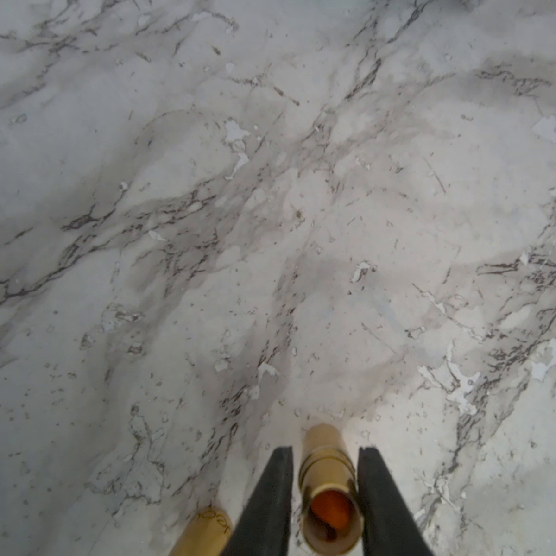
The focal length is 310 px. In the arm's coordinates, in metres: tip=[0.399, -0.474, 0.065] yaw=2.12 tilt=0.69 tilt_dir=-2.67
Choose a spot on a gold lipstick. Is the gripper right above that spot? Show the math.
Gold lipstick: at (329, 486)
Spot straight below the gripper: (323, 459)
Offset right in the image ≈ 0.000 m
Offset up in the image ≈ -0.001 m
Image right, in the arm's axes = (cos(yaw), sin(yaw)) = (cos(2.12), sin(2.12)) = (-0.522, 0.853)
Image up, in the arm's axes = (-sin(yaw), cos(yaw)) = (-0.853, -0.522)
Move = offset right × image right + offset up × image up = 0.000 × (-0.522, 0.853) + (-0.001) × (-0.853, -0.522) = (0.001, 0.001) m
Target = tip + move = (0.399, -0.474) + (0.001, 0.001) = (0.400, -0.473) m
Distance to move = √(0.001² + 0.001²) = 0.001 m
Lined up (within 0.02 m)? 0.001 < 0.02, so yes
